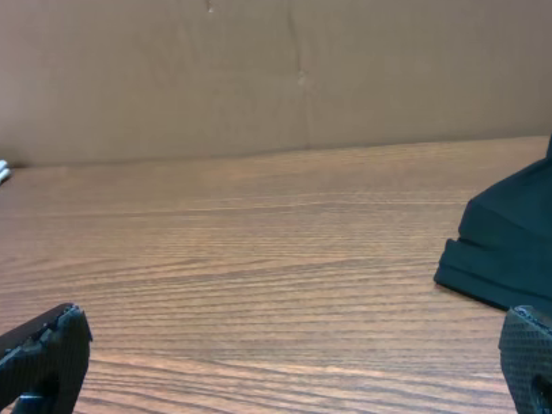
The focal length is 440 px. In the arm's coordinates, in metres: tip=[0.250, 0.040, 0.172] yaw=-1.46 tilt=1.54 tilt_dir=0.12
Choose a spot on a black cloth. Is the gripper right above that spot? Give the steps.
Black cloth: at (522, 258)
Going straight down, the gripper lands: below the image
Offset right in the image ≈ 0.162 m
Offset up in the image ≈ 0.222 m
Image right, in the arm's axes = (cos(yaw), sin(yaw)) = (cos(-1.46), sin(-1.46)) = (0.111, -0.994)
Image up, in the arm's axes = (-sin(yaw), cos(yaw)) = (0.994, 0.111)
Move = offset right × image right + offset up × image up = 0.162 × (0.111, -0.994) + 0.222 × (0.994, 0.111) = (0.239, -0.136) m
New position = tip + move = (0.250, 0.040) + (0.239, -0.136) = (0.489, -0.096) m
Length of the move = √(0.239² + (-0.136)²) = 0.275 m
Lined up (within 0.02 m)? 0.275 ≥ 0.02, so no
